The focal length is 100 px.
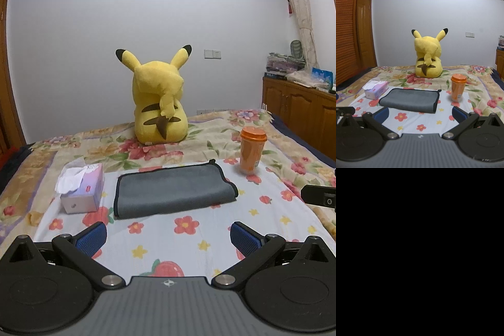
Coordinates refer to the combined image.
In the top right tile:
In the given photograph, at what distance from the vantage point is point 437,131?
12.68 inches

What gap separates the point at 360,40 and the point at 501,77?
2.666 m

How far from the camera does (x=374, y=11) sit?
1.483 m

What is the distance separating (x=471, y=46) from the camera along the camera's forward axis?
1.471 metres

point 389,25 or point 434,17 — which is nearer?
point 434,17

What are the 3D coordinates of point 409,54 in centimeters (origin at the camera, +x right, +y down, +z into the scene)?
(-21.0, -58.4, 181.1)

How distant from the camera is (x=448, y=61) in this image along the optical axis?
5.594ft

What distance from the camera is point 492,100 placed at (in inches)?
18.41

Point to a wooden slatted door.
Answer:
(336, 45)

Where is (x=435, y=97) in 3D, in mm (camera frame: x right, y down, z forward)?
(82, 72, 508)

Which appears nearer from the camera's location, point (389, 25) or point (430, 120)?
point (430, 120)

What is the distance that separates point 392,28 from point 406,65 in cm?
83.0

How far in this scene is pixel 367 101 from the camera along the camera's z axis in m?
0.515

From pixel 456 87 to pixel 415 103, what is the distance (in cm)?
21.5

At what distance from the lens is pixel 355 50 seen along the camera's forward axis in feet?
2.817

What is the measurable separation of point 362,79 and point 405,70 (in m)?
0.475

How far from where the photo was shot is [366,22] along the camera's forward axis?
1.456 metres

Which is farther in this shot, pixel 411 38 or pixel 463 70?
pixel 411 38
